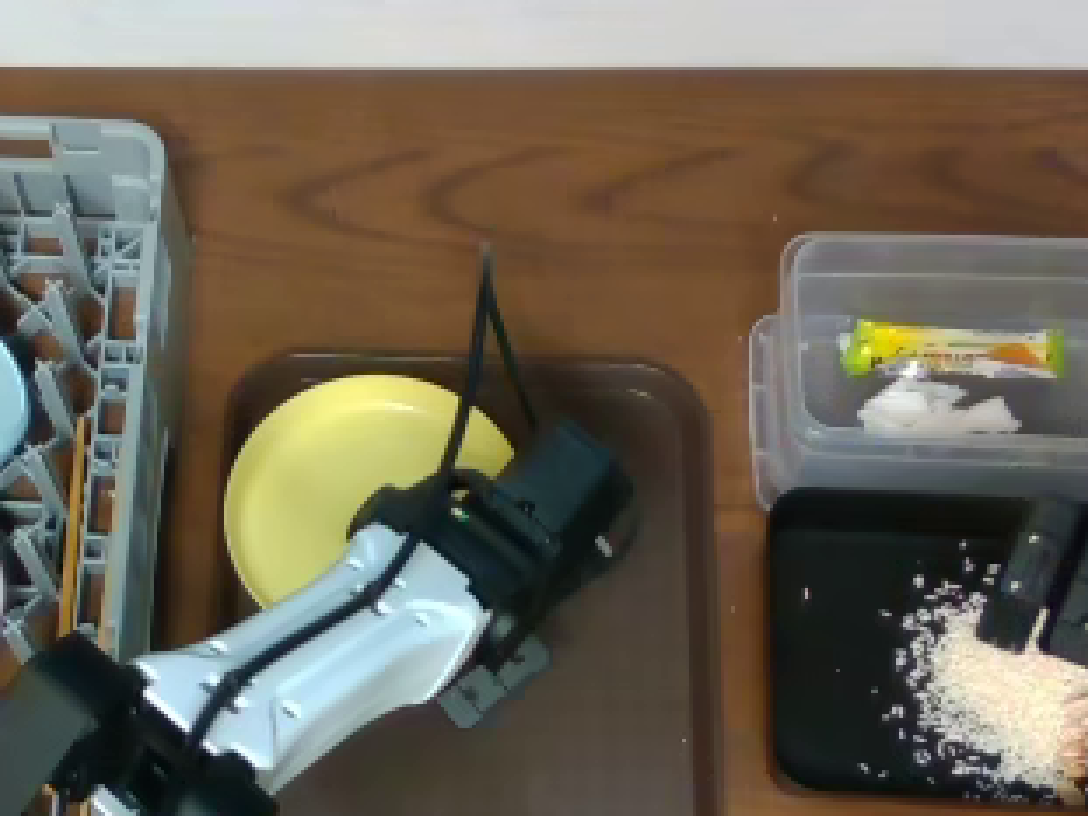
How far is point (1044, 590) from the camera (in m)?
0.664
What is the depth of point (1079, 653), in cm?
64.1
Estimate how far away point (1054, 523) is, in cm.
66.4
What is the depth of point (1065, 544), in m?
0.663
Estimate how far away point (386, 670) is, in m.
0.587
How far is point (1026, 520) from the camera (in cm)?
66.6
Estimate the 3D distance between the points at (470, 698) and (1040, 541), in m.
0.290
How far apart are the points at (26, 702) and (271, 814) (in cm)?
8.4
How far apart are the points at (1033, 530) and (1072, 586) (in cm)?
3.3
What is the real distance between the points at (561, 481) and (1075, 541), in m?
0.215
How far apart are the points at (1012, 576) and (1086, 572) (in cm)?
3.0
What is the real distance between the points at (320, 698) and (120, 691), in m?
0.078
